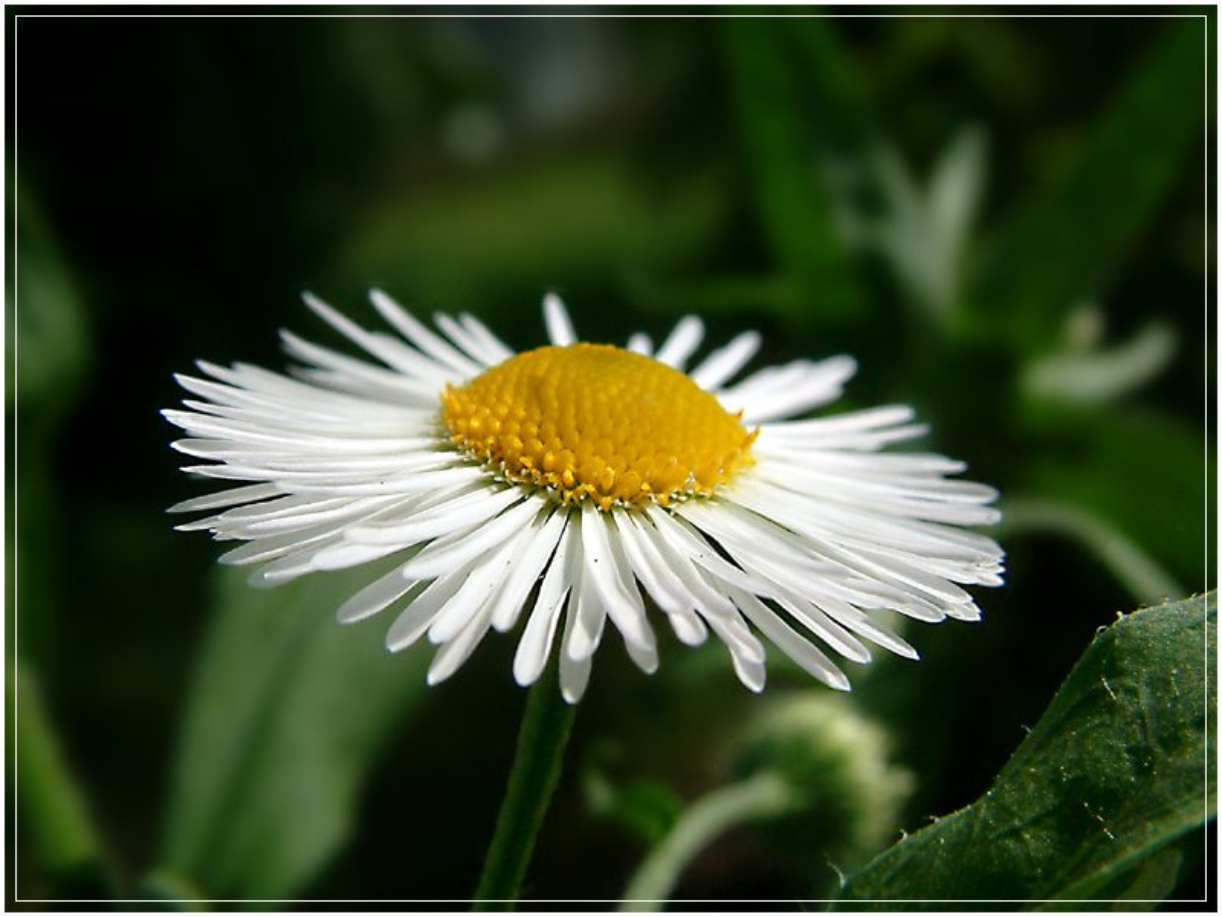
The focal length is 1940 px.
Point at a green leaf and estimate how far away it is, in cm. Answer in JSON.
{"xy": [281, 735], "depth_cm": 6.9}
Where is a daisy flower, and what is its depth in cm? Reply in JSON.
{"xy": [587, 492], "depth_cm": 4.9}
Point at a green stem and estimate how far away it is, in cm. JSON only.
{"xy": [524, 793], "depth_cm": 4.4}
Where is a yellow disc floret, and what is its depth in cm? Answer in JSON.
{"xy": [598, 427], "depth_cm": 5.0}
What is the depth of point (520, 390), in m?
0.052
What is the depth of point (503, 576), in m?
0.045
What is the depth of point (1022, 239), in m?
0.078
